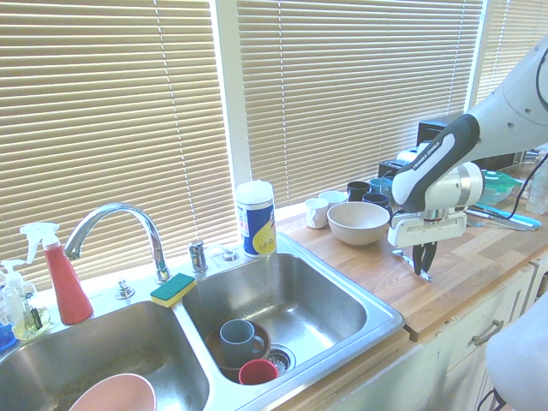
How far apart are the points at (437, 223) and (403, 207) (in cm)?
19.4
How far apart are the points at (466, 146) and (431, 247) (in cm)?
39.4
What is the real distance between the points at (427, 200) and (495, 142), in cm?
18.3
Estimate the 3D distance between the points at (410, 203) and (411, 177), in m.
0.05
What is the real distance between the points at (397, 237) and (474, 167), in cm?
22.9
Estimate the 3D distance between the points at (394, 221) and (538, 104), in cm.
41.4
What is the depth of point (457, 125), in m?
0.53
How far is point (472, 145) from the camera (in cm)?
51.7
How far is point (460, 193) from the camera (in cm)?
66.0
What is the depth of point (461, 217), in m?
0.82
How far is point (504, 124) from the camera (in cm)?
48.0
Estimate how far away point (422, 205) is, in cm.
66.6
